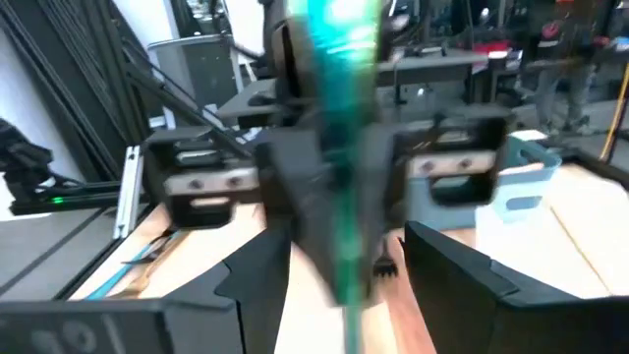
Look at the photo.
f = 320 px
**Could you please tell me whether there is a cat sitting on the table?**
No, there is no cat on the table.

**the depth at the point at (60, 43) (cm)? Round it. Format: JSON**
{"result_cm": 221}

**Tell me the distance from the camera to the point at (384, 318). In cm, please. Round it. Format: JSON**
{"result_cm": 30}

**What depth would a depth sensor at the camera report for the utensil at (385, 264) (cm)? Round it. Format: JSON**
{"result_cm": 36}

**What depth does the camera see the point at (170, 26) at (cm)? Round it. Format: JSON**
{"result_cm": 307}

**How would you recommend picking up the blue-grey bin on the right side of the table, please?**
Please grip it firmly by its rim or handle and keep it level while lifting so that anything inside stays put.

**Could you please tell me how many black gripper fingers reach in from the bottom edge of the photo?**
Two fingers

